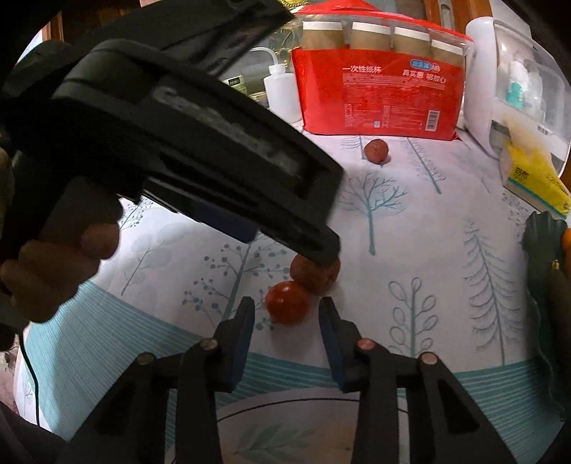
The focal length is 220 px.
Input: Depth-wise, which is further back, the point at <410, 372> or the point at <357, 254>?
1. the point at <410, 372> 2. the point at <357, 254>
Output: 2
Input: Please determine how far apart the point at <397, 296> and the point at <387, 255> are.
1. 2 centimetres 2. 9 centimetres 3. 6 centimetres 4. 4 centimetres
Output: 4
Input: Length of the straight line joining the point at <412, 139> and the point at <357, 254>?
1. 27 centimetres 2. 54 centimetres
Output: 1
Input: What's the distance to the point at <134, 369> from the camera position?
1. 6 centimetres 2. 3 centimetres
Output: 1
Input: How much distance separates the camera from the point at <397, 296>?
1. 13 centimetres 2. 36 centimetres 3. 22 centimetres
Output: 1
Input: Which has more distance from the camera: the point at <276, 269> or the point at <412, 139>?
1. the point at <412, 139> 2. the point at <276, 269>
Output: 1
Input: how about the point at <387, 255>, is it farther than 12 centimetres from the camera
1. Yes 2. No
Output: 1
